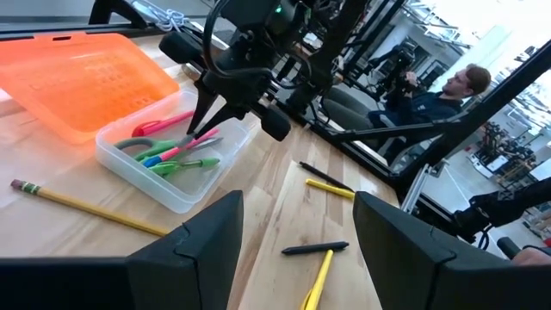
Q1. Is pulling the pink pen at <150, 127> to the right in the photo a way to move it away from the yellow pen at <318, 283>?
(A) yes (B) no
A1. (B) no

Q2. If something is placed just right of the yellow pencil at <21, 185> in the picture, is it on the side of the yellow pencil at <21, 185> that faces the pink pen at <150, 127>?
(A) no (B) yes
A2. (B) yes

Q3. Does reaching the yellow pen at <318, 283> with the camera take a longer move than reaching the yellow pencil at <21, 185>?
(A) yes (B) no
A3. (A) yes

Q4. During a left-to-right gripper sweep in the camera's view, is the yellow pencil at <21, 185> reached before or after the gripper's present spot?
(A) before (B) after
A4. (A) before

Q5. In a camera frame with z pointing forward, is the z-offset from the yellow pencil at <21, 185> to the yellow pen at <318, 283> positive or negative?
(A) positive (B) negative
A5. (A) positive

Q6. In the camera image, if the gripper moves a little to the right, is it moving away from or toward the yellow pen at <318, 283>?
(A) toward (B) away from
A6. (A) toward

